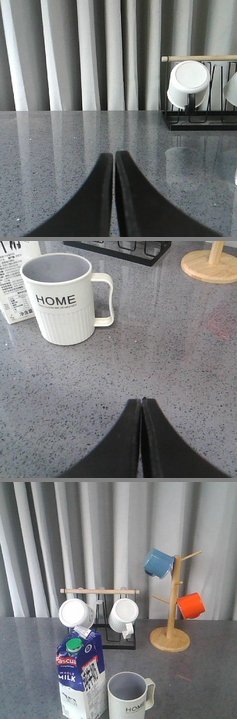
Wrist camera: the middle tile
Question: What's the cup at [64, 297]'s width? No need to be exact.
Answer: 10 cm.

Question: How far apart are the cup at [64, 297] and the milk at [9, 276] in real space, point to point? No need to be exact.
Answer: 9 cm.

